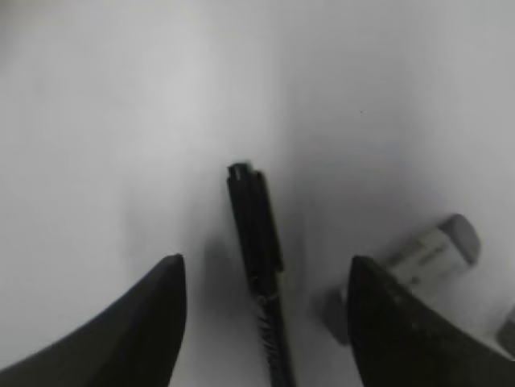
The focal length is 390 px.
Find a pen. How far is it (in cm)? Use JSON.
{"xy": [260, 265], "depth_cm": 15.0}
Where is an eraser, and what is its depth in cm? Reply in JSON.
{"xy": [431, 251], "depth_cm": 15.2}
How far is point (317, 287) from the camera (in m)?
0.158
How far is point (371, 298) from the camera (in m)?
0.097
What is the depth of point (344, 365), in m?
0.163
